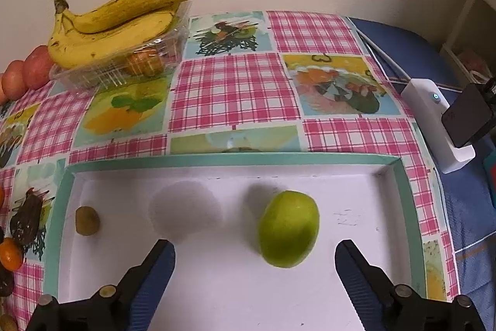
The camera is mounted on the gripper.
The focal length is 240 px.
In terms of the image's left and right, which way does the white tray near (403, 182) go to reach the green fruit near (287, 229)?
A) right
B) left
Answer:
B
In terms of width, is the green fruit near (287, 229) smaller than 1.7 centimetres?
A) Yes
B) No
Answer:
B
